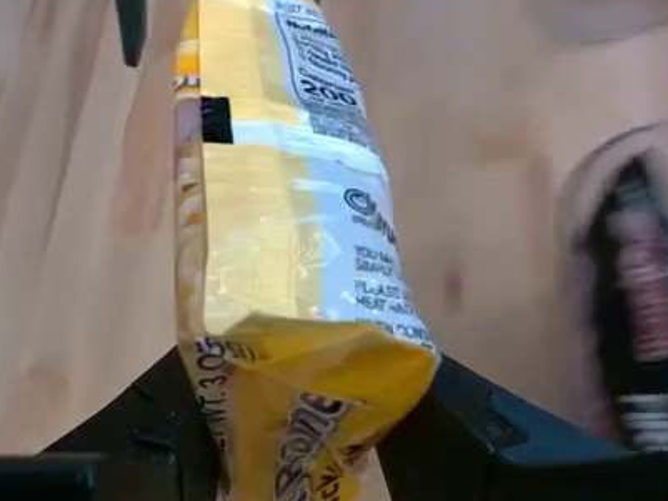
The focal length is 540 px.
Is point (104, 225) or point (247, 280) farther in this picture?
point (104, 225)

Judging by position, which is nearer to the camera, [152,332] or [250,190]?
[250,190]

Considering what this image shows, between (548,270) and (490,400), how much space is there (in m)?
0.214

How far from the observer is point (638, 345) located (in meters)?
0.152

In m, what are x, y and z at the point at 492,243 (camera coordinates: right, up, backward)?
(0.077, 0.003, -0.283)

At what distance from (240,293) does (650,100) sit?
0.965 ft

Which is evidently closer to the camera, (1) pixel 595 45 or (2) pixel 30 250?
(1) pixel 595 45

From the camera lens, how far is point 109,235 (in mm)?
338

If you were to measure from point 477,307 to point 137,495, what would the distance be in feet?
0.796

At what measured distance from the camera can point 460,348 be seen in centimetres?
26.7

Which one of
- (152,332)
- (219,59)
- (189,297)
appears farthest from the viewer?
(152,332)

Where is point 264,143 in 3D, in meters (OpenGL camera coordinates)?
(-0.010, 0.015, -0.078)

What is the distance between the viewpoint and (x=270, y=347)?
63mm

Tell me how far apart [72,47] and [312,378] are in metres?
0.450

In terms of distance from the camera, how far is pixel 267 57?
0.089m

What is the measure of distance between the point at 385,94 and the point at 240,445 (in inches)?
11.31

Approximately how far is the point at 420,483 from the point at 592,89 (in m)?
0.279

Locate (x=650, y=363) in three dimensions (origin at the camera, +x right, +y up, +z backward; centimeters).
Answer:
(7.9, -2.9, -14.9)

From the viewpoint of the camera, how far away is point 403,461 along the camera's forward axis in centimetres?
8.6

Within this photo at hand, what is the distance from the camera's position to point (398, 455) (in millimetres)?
87

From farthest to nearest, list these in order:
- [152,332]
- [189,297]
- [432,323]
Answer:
[152,332] → [432,323] → [189,297]

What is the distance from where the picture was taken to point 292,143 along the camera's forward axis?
0.080m

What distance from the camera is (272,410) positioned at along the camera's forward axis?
0.229ft
